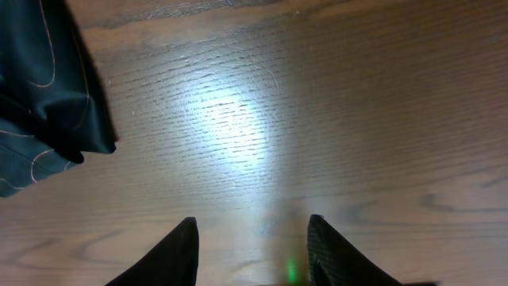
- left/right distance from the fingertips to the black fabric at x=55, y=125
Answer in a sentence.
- The left/right gap between the gripper fingers and the black fabric at x=55, y=125 measures 5.8 in left.
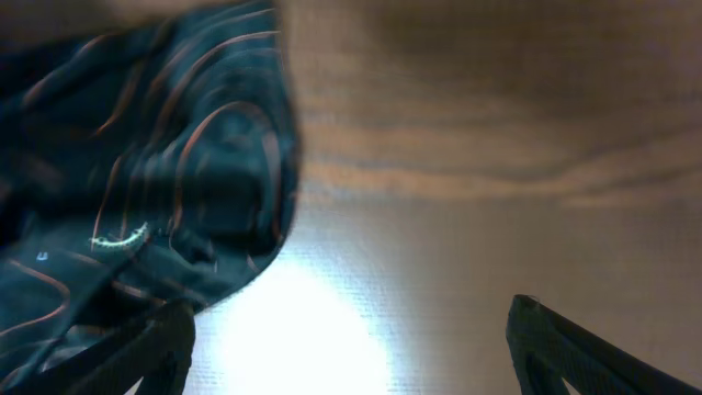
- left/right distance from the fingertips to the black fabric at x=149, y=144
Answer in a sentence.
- The left/right gap between the gripper fingers and the black fabric at x=149, y=144 measures 4.9 in left.
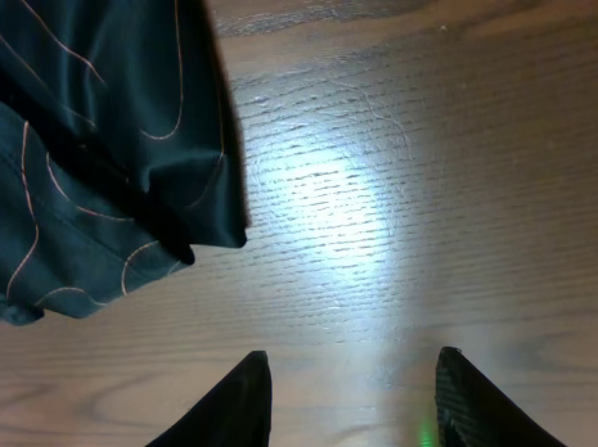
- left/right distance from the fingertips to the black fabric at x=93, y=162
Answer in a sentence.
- The left/right gap between the gripper fingers and the black fabric at x=93, y=162 measures 4.5 in left.
